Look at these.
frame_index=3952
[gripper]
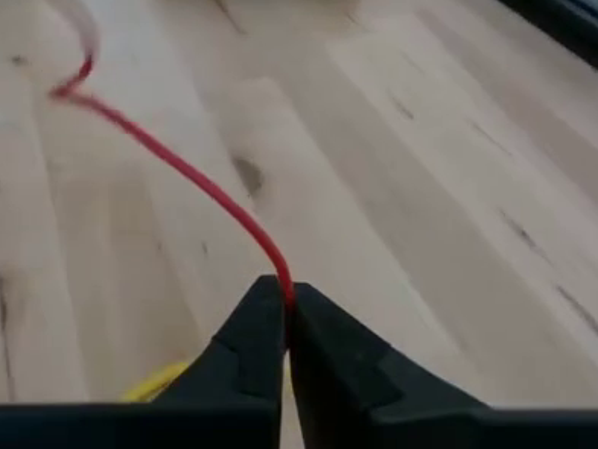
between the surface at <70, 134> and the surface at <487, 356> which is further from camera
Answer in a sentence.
The surface at <70, 134> is deeper.
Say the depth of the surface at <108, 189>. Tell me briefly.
Looks like 0.225 m.
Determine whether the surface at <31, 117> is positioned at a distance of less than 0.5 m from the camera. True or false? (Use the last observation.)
true
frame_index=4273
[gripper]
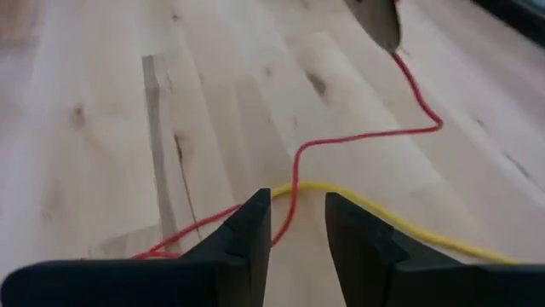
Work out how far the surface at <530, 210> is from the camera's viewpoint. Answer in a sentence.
That's 0.165 m.
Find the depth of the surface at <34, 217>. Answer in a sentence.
Its depth is about 0.161 m.
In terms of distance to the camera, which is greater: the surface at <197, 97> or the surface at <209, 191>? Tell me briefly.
The surface at <197, 97>, I'd say.
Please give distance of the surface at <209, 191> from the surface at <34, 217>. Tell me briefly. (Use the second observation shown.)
Best guess: 0.103 m.
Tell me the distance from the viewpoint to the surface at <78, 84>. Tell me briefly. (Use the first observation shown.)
Roughly 0.272 m.
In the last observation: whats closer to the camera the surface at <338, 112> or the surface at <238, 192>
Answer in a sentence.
The surface at <238, 192> sits closer.
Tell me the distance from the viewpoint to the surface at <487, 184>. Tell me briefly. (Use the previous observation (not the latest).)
0.245 m, roughly.
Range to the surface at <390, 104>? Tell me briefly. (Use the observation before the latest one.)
About 0.278 m.
